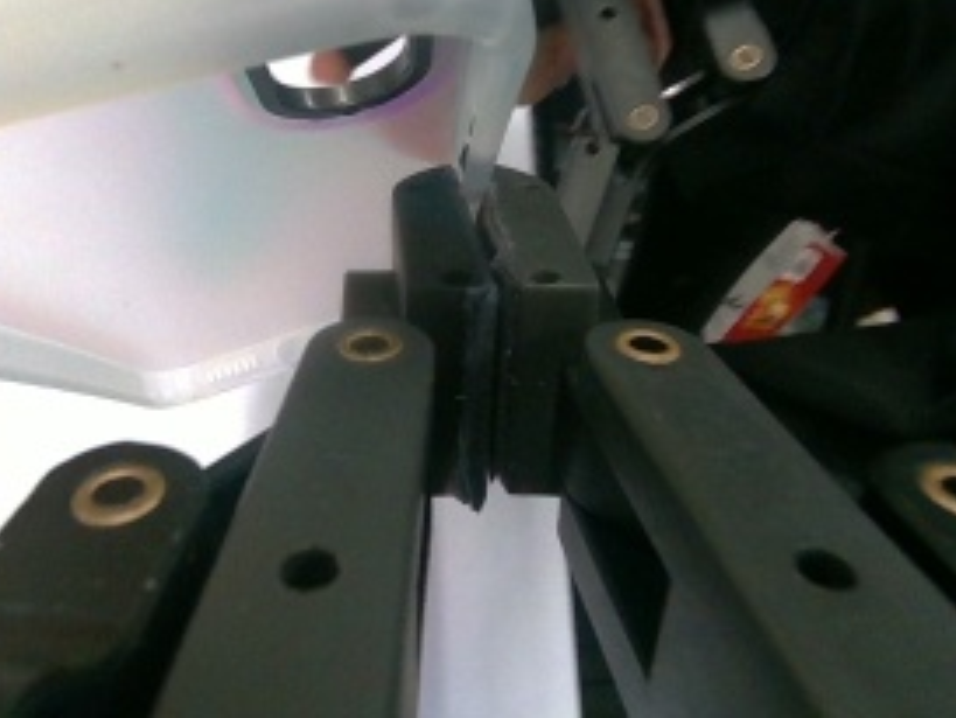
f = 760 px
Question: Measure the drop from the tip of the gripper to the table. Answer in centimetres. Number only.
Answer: 16.1

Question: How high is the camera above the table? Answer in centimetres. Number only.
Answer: 23.2

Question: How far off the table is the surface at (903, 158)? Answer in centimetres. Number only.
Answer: 11.3

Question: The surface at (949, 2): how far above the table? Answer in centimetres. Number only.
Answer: 16.6

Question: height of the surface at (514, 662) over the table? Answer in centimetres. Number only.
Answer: 0.0

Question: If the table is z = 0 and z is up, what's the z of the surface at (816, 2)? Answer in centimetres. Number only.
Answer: 16.0

